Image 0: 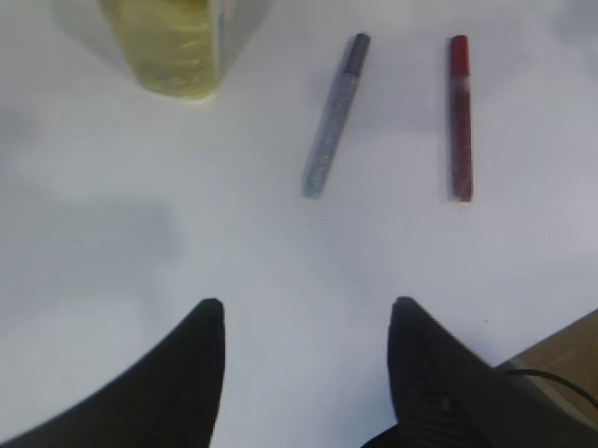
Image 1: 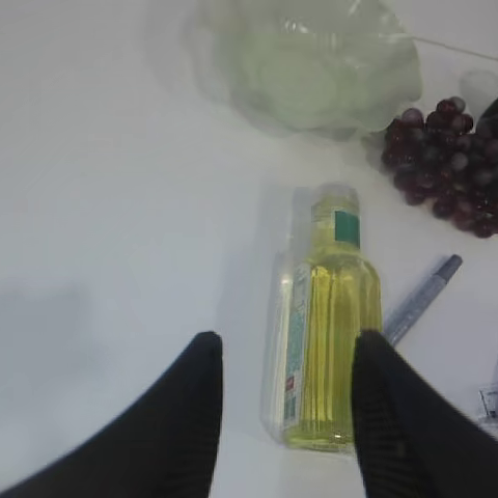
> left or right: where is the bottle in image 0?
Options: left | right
left
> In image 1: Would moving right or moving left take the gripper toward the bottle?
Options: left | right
right
